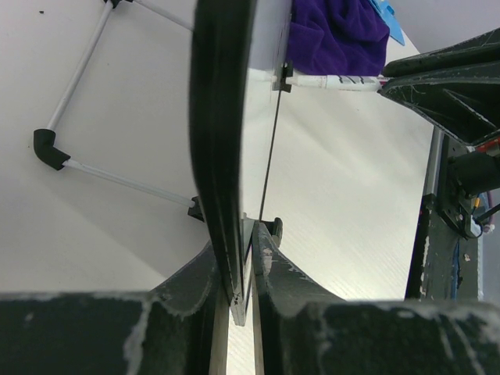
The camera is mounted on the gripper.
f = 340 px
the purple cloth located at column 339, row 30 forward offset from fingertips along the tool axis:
33.5 cm.
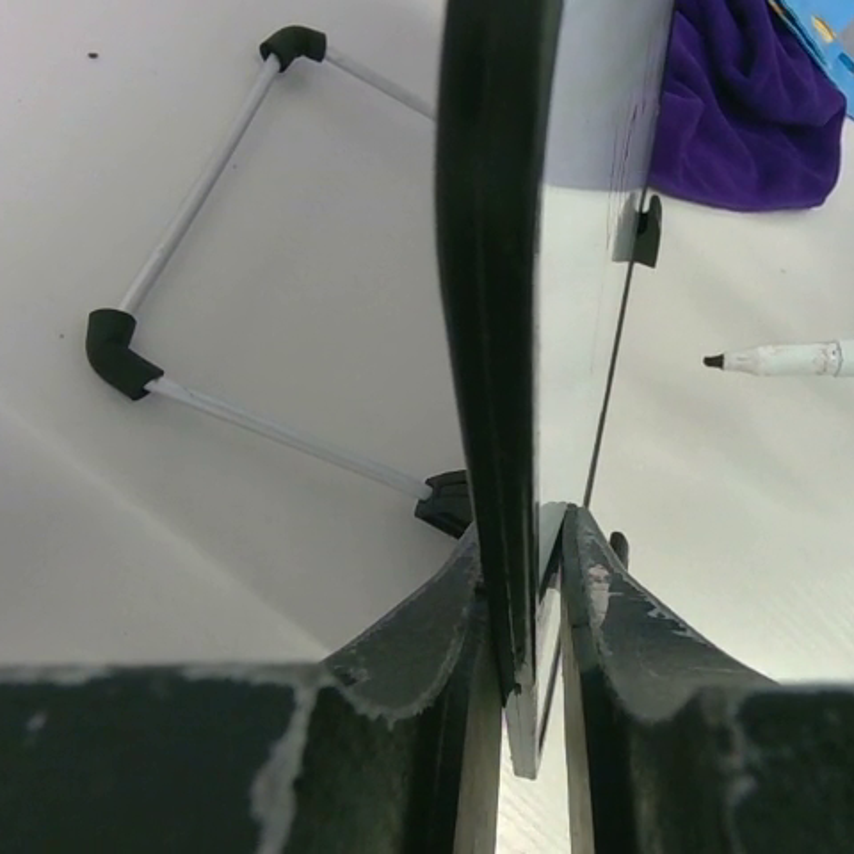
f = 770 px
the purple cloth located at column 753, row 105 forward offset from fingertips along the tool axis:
34.0 cm.
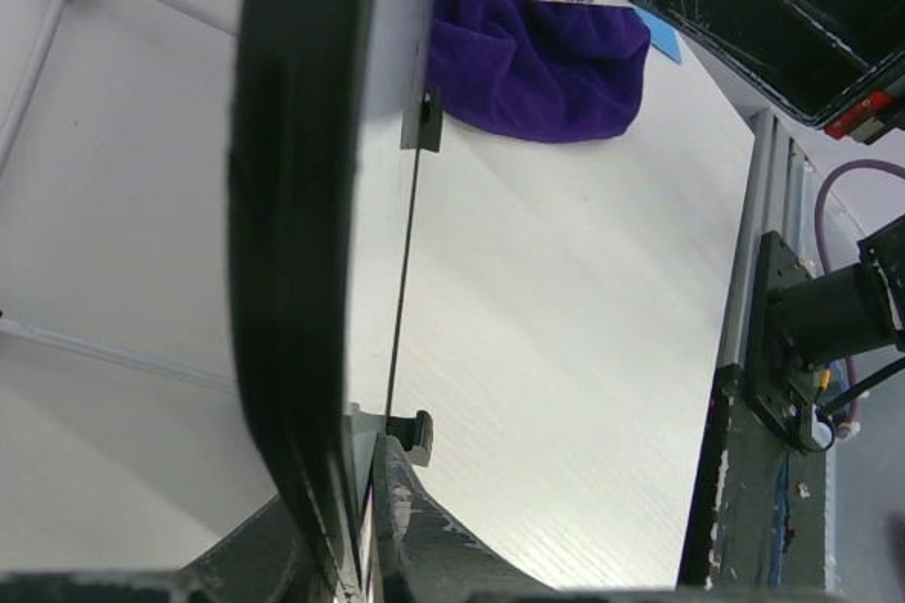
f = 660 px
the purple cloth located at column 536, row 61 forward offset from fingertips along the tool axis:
30.6 cm.
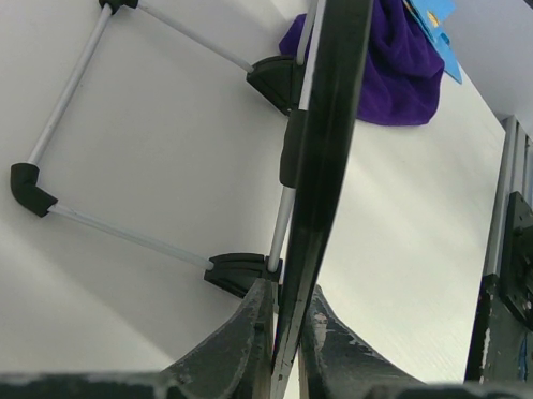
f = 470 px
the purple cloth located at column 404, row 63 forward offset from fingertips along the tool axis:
33.7 cm.
